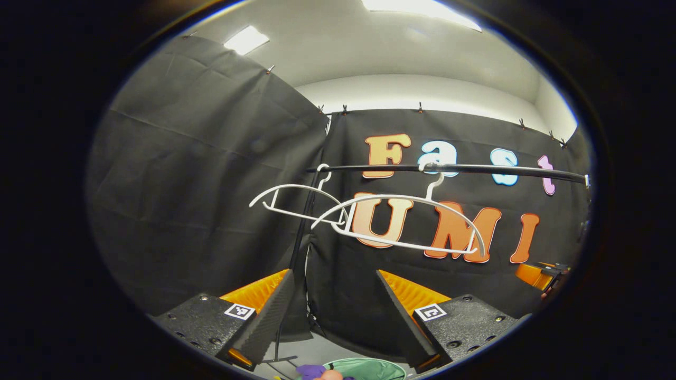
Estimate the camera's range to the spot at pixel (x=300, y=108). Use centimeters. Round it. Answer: approximately 101 centimeters
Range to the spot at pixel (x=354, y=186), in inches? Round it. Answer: approximately 38 inches
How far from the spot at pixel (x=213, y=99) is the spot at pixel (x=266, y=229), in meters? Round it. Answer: approximately 0.84 meters
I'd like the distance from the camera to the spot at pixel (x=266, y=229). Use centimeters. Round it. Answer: approximately 87 centimeters
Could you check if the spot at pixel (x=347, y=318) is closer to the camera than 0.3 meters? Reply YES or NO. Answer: NO
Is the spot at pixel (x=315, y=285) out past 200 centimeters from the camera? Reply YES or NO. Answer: NO
